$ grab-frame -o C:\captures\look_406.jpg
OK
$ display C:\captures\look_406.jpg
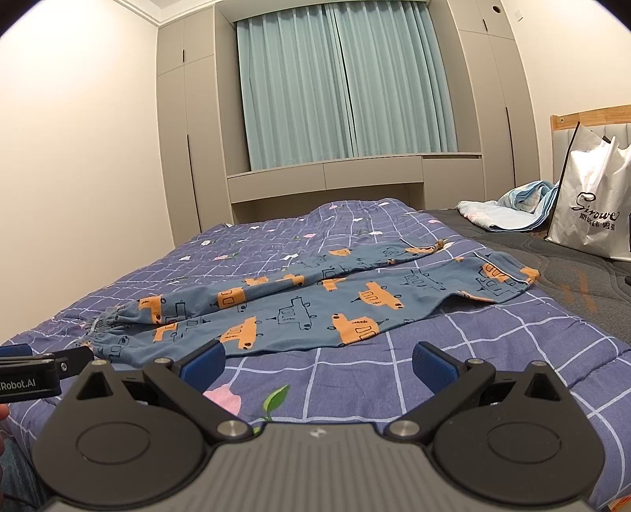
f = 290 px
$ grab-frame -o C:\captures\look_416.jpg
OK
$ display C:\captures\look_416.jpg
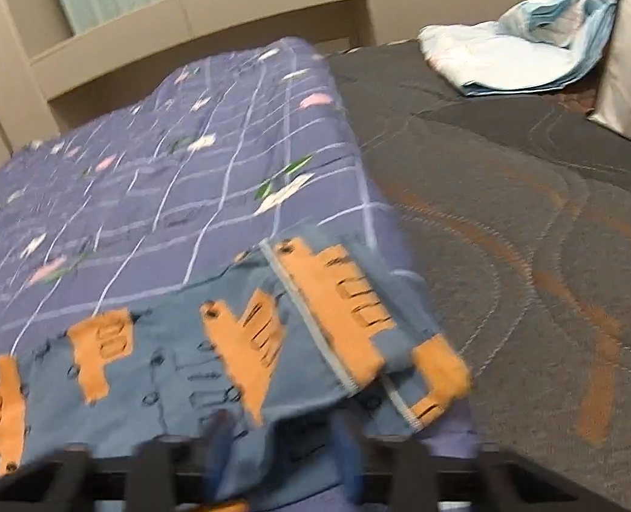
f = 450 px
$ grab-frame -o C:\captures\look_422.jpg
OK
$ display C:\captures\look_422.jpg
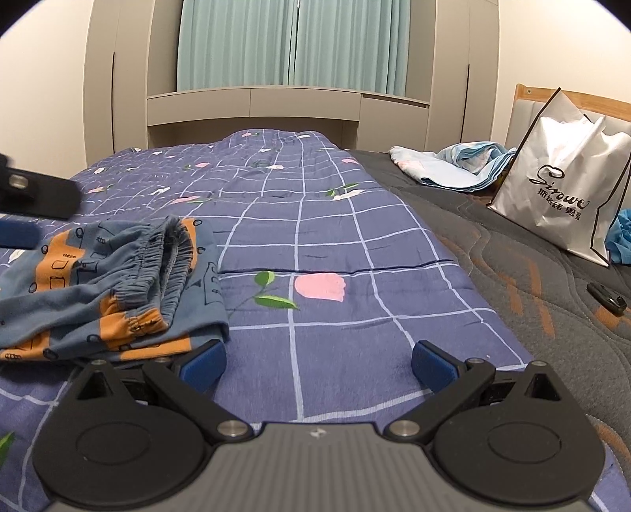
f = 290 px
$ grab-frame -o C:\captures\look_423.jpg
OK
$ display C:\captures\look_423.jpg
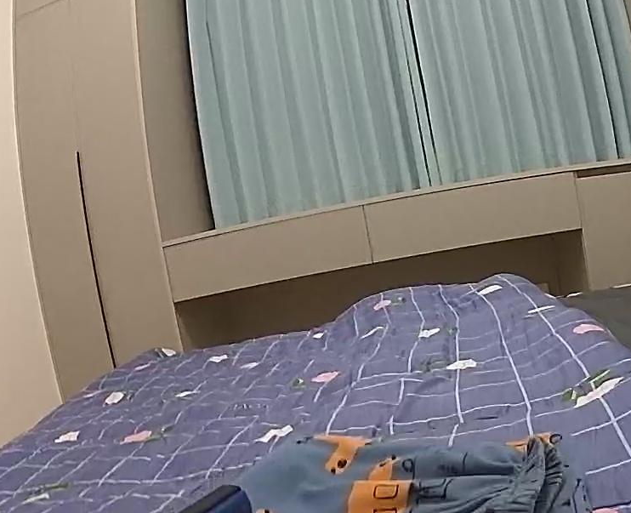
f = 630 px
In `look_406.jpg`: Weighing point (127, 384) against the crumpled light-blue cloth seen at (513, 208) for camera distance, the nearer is point (127, 384).
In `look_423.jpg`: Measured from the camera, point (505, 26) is 2.37 m away.
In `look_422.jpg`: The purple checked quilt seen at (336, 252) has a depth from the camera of 0.29 m.
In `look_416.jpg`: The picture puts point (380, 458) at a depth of 0.09 m.
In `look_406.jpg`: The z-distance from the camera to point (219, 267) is 0.69 m.
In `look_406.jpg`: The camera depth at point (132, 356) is 0.30 m.
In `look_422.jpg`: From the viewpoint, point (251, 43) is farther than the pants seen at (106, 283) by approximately 1.51 m.
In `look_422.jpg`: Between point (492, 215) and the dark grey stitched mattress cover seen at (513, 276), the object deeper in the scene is point (492, 215).
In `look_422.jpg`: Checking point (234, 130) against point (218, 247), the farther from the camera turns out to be point (234, 130).
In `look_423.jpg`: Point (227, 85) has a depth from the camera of 2.60 m.
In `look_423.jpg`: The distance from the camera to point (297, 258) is 2.09 m.
